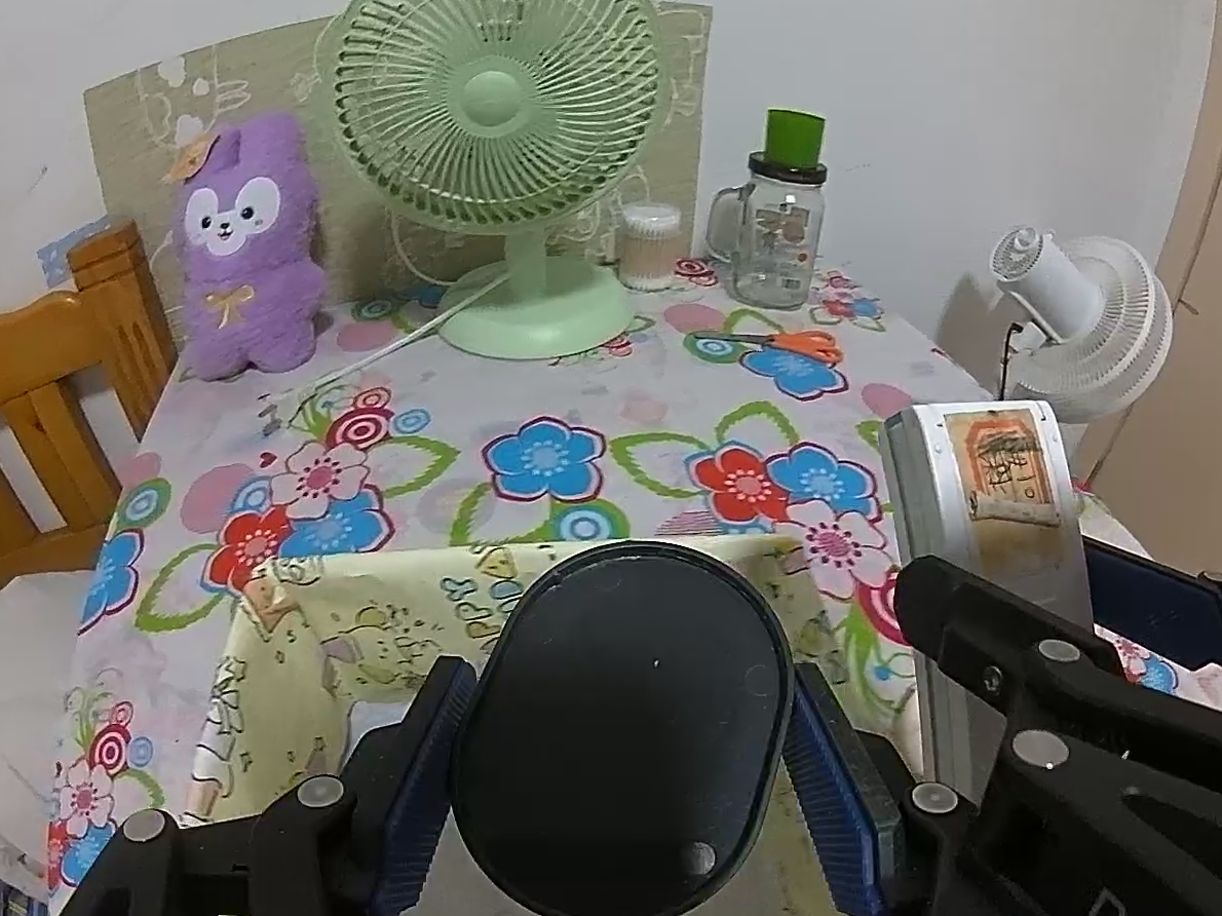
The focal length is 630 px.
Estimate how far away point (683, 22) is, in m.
0.473
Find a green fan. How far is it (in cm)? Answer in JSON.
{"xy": [502, 150], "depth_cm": 33.3}
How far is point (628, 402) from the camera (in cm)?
44.4
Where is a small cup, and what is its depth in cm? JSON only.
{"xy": [648, 247], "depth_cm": 55.8}
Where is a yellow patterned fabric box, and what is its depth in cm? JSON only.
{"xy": [328, 643], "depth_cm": 22.5}
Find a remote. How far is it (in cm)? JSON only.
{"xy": [984, 499], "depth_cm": 11.8}
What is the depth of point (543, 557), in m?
0.210
